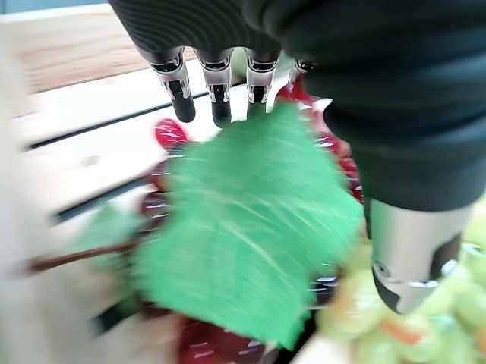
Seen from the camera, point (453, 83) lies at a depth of 1.7 inches.
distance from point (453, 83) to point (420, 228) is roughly 1.5 inches
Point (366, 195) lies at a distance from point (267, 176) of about 1.7 inches.
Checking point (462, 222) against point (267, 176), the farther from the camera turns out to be point (267, 176).
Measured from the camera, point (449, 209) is 2.4 inches away.
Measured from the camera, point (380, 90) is 1.9 inches away.
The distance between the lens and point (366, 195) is 2.8 inches.
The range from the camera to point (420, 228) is 2.6 inches.
